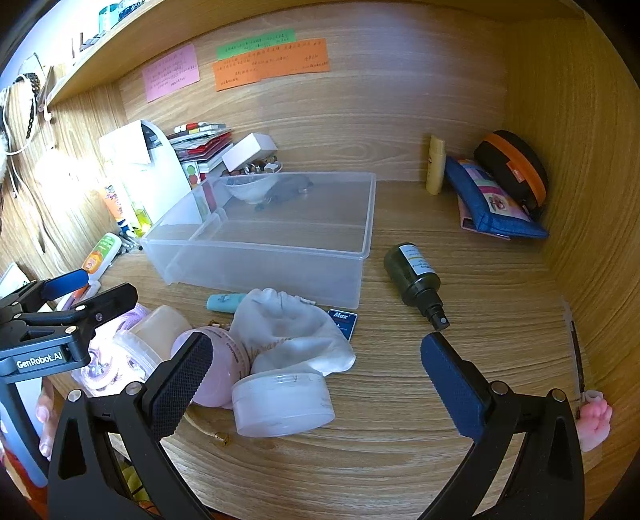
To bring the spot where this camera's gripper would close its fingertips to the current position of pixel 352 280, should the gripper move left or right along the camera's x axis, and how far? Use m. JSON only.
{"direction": "right", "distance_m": 0.028}

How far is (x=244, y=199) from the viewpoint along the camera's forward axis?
0.358m

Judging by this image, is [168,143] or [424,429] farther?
[168,143]

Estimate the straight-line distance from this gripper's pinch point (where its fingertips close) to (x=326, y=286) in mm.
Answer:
89

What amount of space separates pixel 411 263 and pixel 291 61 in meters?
0.366

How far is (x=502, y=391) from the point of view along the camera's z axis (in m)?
0.056

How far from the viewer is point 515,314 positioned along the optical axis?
0.194 metres

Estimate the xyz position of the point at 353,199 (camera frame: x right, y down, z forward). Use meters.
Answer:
(0.048, -0.087, 0.316)

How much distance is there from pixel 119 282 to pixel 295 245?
0.297m

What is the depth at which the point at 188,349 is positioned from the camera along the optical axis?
8.8cm

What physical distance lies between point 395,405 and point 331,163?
1.297 feet

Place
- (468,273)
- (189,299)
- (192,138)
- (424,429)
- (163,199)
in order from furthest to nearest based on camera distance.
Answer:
1. (163,199)
2. (192,138)
3. (189,299)
4. (468,273)
5. (424,429)

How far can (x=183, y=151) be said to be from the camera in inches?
12.28

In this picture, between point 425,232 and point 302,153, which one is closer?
point 425,232

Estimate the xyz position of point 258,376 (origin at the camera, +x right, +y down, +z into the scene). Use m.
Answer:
(-0.033, 0.063, 0.127)

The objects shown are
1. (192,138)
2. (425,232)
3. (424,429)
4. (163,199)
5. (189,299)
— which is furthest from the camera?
(163,199)

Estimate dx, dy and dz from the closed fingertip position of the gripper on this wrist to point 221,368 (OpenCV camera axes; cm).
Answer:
(-6.6, 3.4, 2.1)

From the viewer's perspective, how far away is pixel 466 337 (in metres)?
0.191

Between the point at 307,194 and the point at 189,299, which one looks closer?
the point at 189,299

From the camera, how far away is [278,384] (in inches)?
4.92

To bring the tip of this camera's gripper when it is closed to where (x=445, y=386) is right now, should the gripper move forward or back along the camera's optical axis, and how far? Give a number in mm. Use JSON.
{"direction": "back", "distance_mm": 52}

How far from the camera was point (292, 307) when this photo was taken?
0.202 m

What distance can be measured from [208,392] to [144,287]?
0.229 m

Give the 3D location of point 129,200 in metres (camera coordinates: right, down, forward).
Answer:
(-0.340, -0.118, 0.342)

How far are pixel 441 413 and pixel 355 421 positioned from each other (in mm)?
68

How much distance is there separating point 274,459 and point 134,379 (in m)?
0.138

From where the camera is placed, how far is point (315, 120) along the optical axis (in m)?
0.373
